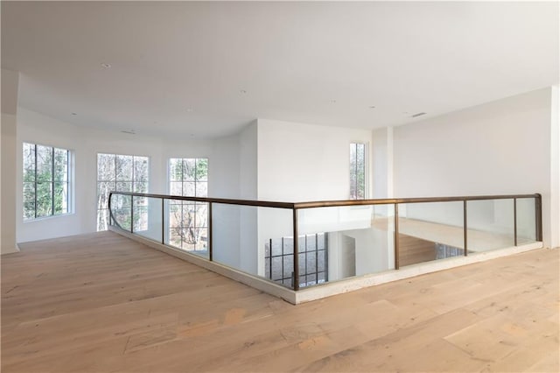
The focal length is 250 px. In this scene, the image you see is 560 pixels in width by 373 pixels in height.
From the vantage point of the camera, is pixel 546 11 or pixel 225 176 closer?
pixel 546 11

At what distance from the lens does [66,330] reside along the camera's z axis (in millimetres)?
1906

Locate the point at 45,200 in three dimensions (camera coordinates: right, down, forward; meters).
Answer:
(-5.99, 0.35, 6.36)

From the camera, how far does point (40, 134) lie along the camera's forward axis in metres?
6.00

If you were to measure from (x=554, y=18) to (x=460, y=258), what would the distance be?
2.87 m

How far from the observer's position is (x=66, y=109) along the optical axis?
18.1ft

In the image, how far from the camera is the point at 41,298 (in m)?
2.48

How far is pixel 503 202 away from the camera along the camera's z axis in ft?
14.5

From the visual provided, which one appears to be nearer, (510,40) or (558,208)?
(510,40)

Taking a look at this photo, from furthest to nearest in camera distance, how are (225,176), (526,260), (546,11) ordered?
(225,176) → (526,260) → (546,11)

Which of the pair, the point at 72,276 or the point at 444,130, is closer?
the point at 72,276

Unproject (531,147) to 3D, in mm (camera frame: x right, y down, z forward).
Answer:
(4643, -719, 4590)

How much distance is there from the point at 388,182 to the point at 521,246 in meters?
3.60

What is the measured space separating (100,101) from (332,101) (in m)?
4.61

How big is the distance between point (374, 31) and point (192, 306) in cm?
332

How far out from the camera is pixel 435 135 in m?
6.33

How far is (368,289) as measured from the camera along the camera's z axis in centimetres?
262

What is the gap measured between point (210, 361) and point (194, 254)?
7.48 ft

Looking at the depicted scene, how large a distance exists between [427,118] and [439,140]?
67 cm

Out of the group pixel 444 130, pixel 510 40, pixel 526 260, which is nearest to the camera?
pixel 510 40

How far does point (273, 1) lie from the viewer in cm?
224

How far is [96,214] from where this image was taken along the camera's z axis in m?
7.62

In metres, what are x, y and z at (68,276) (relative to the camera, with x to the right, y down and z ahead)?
(-2.63, 1.12, 3.09)
